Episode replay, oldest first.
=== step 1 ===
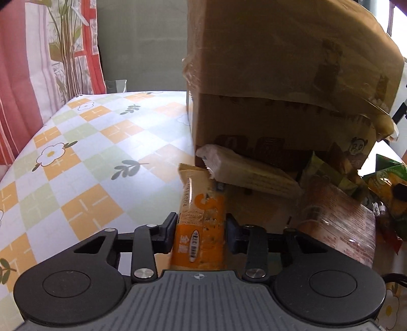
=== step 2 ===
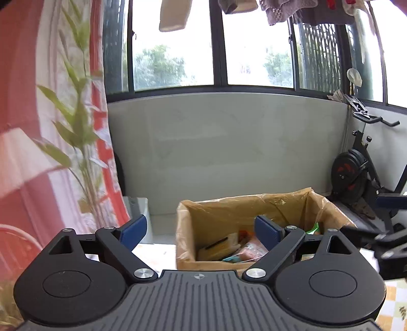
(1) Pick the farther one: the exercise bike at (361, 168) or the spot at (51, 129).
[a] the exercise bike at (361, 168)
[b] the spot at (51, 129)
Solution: [a]
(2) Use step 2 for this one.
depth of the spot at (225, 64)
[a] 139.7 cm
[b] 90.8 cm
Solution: [a]
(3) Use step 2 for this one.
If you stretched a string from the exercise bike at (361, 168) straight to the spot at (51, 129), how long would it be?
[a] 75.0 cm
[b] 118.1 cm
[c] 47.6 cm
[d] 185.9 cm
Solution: [d]
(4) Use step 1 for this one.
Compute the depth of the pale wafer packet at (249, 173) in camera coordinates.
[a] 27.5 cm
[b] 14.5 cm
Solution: [b]
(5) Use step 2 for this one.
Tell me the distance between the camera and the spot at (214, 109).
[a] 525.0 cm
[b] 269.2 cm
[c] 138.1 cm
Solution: [c]
